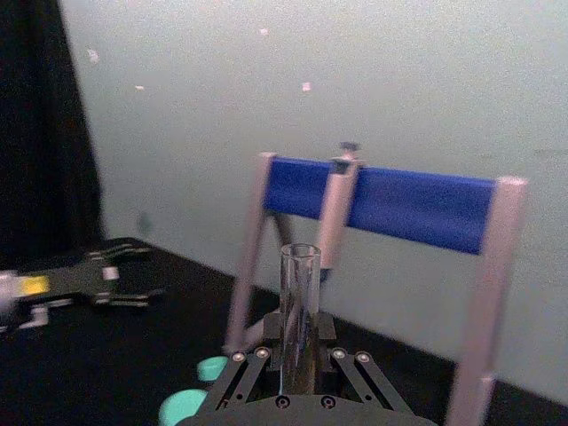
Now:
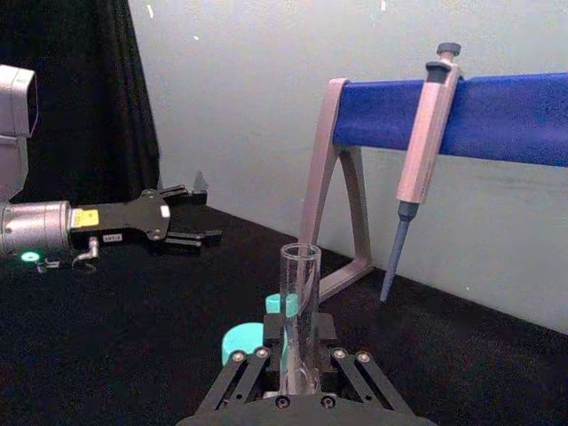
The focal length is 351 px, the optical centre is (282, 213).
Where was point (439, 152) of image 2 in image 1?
[345, 225]
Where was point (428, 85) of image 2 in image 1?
[333, 176]
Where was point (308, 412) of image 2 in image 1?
on the gripper
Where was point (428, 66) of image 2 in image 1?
[335, 160]
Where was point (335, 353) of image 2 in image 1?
on the gripper
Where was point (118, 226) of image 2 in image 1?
[65, 292]
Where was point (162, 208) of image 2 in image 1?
[109, 269]
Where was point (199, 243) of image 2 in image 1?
[143, 303]
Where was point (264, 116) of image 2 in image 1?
[205, 167]
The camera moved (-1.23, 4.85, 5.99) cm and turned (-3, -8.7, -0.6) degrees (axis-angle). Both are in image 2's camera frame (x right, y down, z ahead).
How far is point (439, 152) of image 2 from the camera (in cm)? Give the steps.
Same point in image 1: (345, 225)
Lens distortion: small
Corrected for the turn = (345, 225) rotated by (3, 8.7, 0.6) degrees = (402, 208)
Disparity in y = 208 - 152 = 56 px
Pixels from centre = 208 - 213 = -5 px
Depth = (focal length × move down - pixels from centre × move ahead) / disparity = (351 × 4.85 - (-5) × 5.99) / 56 = (1702.35 - (-29.95)) / 56 = 1732.3 / 56 = 30.9 cm
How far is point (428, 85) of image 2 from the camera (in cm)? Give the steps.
Same point in image 1: (333, 176)
Lens distortion: small
Corrected for the turn = (333, 176) rotated by (3, 8.7, 0.6) degrees = (390, 156)
Disparity in y = 156 - 85 = 71 px
Pixels from centre = 156 - 213 = -57 px
Depth = (focal length × move down - pixels from centre × move ahead) / disparity = (351 × 4.85 - (-57) × 5.99) / 71 = (1702.35 - (-341.43)) / 71 = 2043.78 / 71 = 28.8 cm
